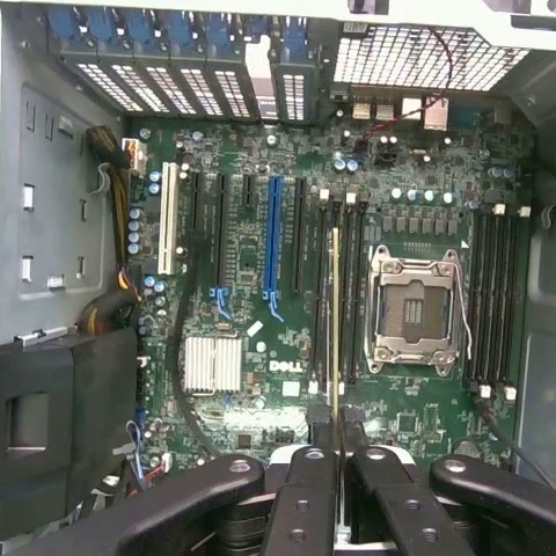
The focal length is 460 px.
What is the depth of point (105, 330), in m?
0.30
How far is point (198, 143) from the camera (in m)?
0.36
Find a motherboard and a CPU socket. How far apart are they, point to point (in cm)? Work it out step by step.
Motherboard: at (360, 263), depth: about 36.6 cm
CPU socket: at (411, 315), depth: about 36.6 cm
Difference in the image plane: about 5.9 cm
Depth difference = 36.6 - 36.6 = 0.0 cm
Distance = sqrt(difference in the image plane^2 + depth difference^2) = sqrt(5.9^2 + 0.0^2) = 5.9 cm
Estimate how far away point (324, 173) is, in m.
0.36
